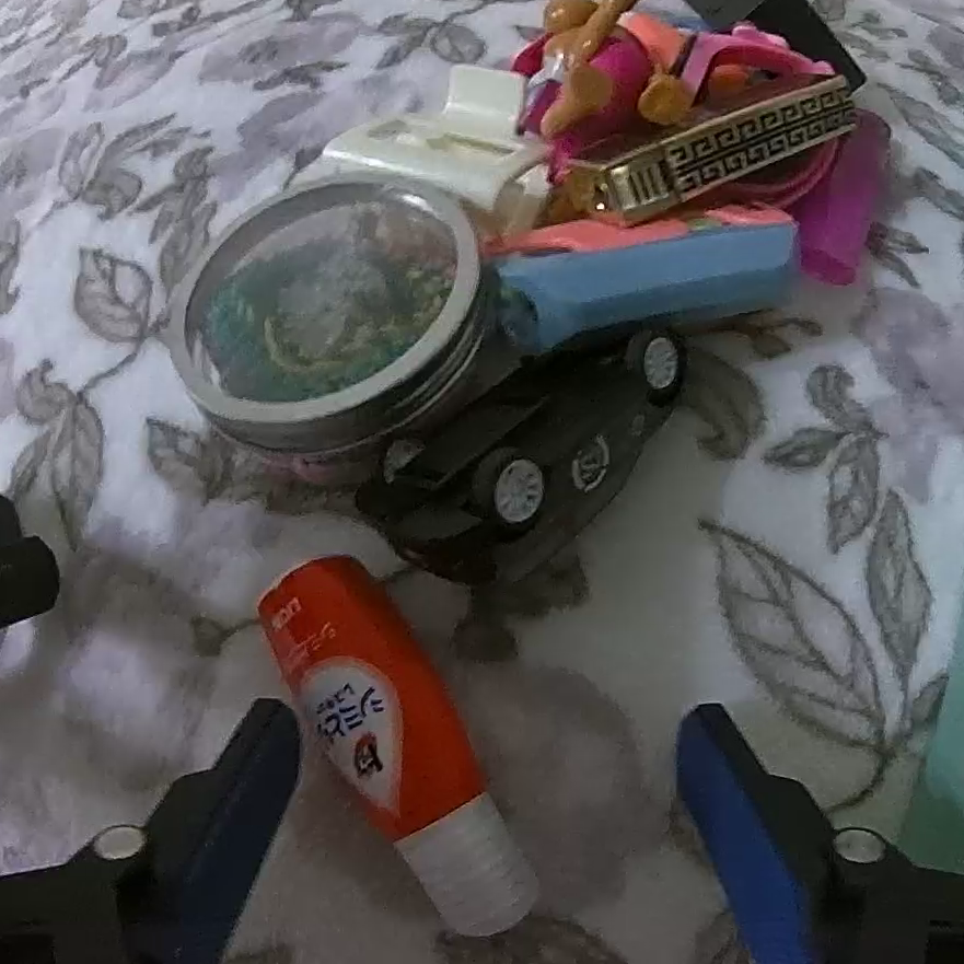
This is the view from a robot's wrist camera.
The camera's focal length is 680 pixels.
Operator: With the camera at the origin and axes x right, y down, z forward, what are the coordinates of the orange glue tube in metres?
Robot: (-0.019, 0.028, 0.113)
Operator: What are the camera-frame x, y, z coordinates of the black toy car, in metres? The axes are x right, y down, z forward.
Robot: (0.000, -0.004, 0.102)
